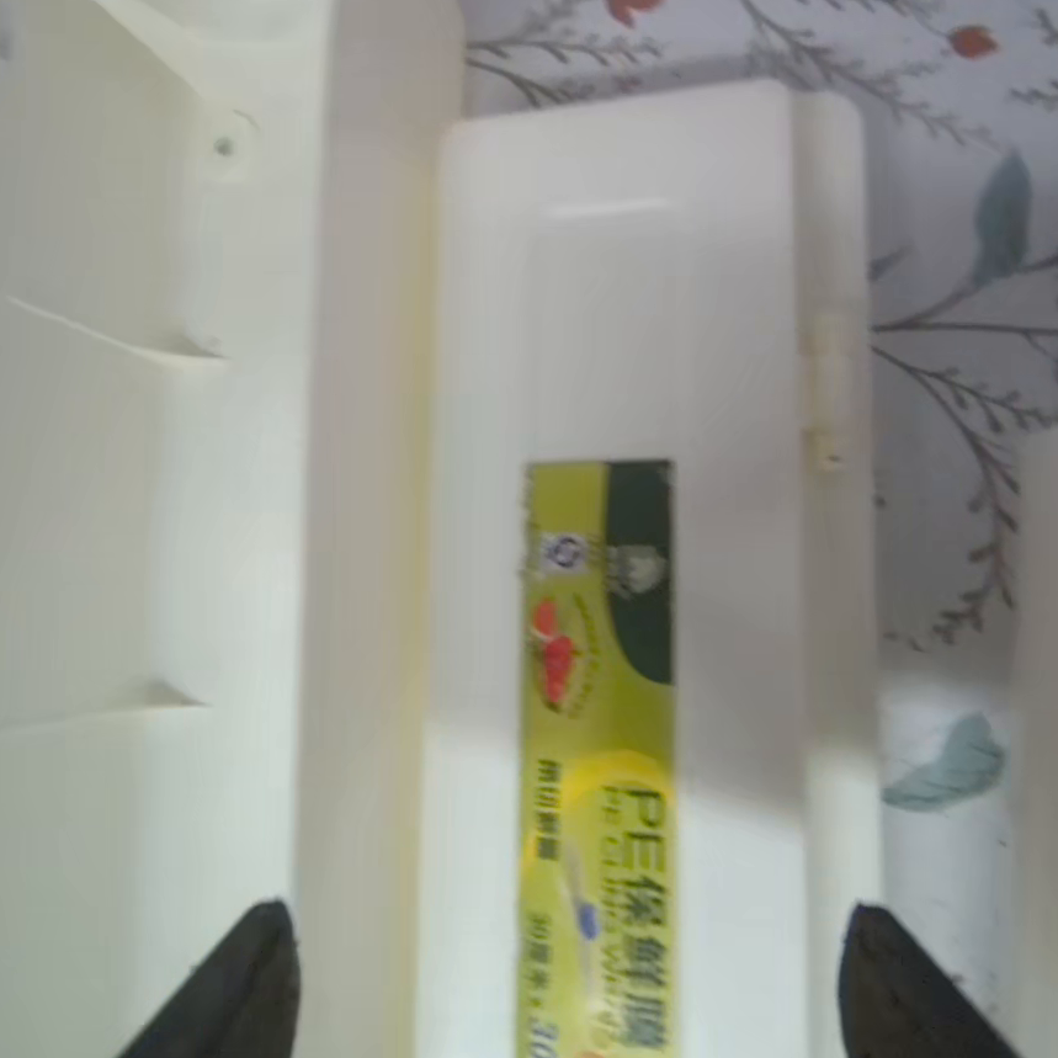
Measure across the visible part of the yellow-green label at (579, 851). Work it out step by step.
Real span ~ 2.8 cm
Edge pixels: (522, 851), (674, 851)
Span in the image = 674 - 522 = 152 px
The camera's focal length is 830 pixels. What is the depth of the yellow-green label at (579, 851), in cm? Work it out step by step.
Depth = focal length * real span / span in the image = 830 * 2.8 / 152 = 15.3 cm
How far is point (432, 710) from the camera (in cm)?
16.4
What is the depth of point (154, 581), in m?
0.222
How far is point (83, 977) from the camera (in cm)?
19.4
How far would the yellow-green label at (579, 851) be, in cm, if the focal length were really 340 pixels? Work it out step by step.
Depth = focal length * real span / span in the image = 340 * 2.8 / 152 = 6.3 cm
